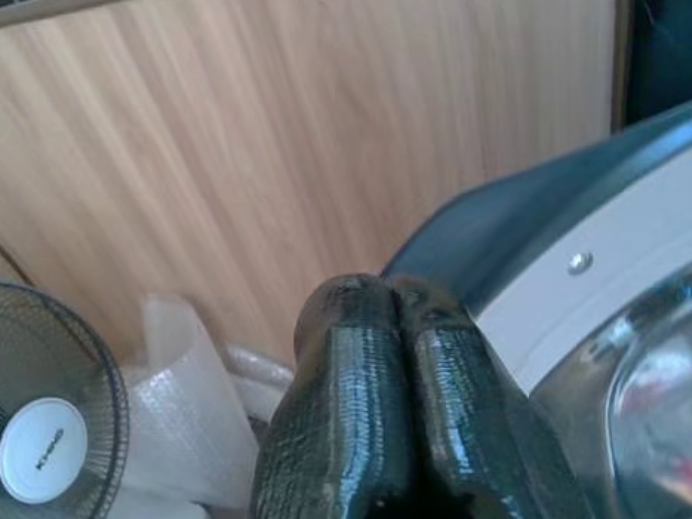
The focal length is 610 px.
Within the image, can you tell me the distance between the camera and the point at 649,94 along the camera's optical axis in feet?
1.762

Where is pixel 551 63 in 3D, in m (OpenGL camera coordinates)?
(0.183, 0.175, -0.540)

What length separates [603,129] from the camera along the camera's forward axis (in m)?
0.571

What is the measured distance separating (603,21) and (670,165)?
0.319 metres

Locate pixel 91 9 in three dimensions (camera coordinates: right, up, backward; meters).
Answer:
(-0.267, 0.261, -0.634)

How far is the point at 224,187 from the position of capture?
763 mm

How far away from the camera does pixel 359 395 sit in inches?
2.46

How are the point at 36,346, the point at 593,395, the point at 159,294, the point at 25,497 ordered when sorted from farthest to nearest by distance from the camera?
1. the point at 159,294
2. the point at 36,346
3. the point at 25,497
4. the point at 593,395

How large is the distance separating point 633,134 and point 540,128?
350 millimetres

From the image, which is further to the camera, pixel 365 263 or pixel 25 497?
pixel 365 263

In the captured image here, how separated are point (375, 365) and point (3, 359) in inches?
27.16

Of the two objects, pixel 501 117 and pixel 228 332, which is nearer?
pixel 501 117

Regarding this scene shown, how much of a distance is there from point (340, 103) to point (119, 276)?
1.738ft

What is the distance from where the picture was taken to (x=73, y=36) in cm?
66.4

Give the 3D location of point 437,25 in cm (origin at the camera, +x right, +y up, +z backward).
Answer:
(8.2, 20.8, -54.2)

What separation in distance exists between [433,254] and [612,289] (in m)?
0.086

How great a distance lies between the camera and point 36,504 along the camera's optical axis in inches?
24.29

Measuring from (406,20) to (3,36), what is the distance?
475 mm

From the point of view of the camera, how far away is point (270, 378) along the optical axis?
38.98 inches

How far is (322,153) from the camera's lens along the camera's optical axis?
679mm

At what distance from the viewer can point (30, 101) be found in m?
0.758

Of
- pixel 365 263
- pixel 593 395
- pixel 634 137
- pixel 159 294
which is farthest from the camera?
pixel 159 294

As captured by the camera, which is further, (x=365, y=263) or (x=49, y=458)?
(x=365, y=263)
